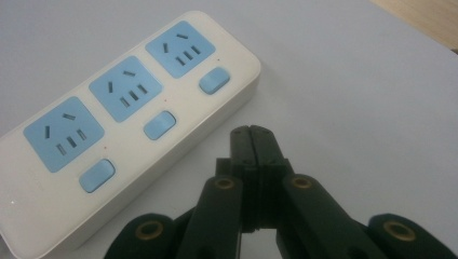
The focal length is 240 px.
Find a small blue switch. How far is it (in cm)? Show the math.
Pixel: (215, 79)
Edge pixels: (204, 90), (224, 70)
Size in the image = sqrt((224 - 204)^2 + (90 - 70)^2) = 28 px
Actual size ≈ 1.8 cm
Depth = focal length * actual size / size in the image = 240 * 1.8 / 28 = 15.4 cm
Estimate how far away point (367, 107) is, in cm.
17.5
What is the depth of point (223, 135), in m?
0.165
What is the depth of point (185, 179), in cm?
15.4
